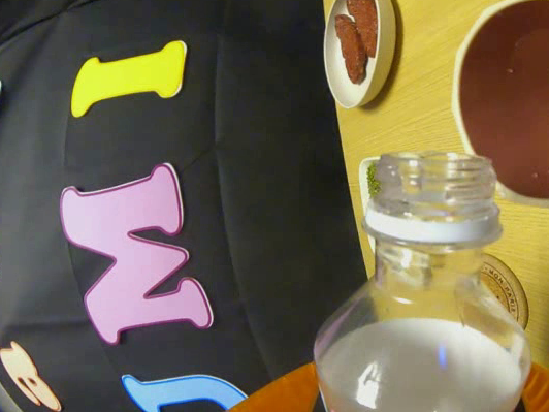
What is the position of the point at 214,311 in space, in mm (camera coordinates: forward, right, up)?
(645, -136, -229)

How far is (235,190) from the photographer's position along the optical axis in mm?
676

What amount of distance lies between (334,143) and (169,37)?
1.738 feet

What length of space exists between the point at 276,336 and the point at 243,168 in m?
0.382

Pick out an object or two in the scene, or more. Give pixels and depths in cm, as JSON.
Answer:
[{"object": "round coaster", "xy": [507, 289], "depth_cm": 22.3}, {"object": "small dish", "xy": [360, 42], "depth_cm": 38.7}]

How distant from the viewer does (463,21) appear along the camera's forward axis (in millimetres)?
223

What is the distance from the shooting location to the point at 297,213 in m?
0.676

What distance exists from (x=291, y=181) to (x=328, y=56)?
0.294 m

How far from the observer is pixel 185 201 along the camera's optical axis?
0.669 metres

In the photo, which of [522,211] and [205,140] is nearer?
[522,211]

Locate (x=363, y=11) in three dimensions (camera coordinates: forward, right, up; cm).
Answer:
(36.4, 8.3, 28.9)

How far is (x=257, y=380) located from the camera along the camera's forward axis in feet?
2.059

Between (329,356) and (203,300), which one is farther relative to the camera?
(203,300)

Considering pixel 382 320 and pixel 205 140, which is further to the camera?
pixel 205 140

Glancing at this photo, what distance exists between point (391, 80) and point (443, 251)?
1.212 feet

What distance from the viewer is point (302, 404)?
0.094m

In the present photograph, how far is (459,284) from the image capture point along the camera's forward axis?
0.072 metres

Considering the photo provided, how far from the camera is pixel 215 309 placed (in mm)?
645
